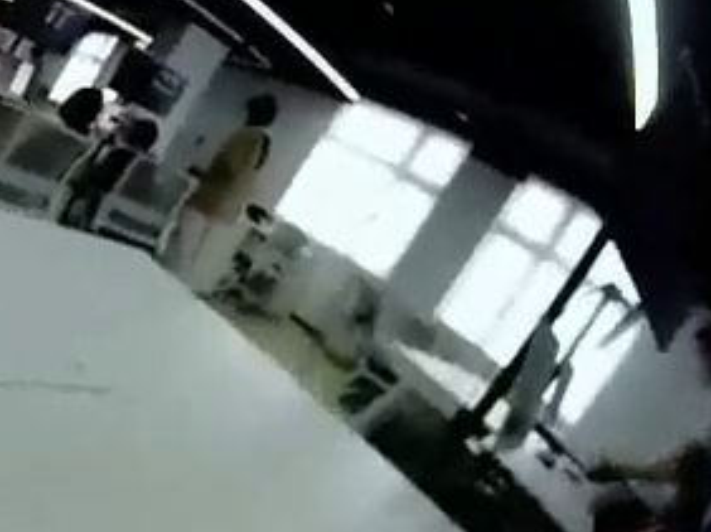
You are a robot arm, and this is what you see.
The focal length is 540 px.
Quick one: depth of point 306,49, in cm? 482.3 centimeters
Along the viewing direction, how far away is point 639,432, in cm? 390.2 centimeters
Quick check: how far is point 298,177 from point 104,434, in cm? 541.1 centimeters
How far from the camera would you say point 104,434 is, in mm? 420 millimeters
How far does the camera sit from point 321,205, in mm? 5513 millimeters
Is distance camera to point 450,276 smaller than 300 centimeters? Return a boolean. false
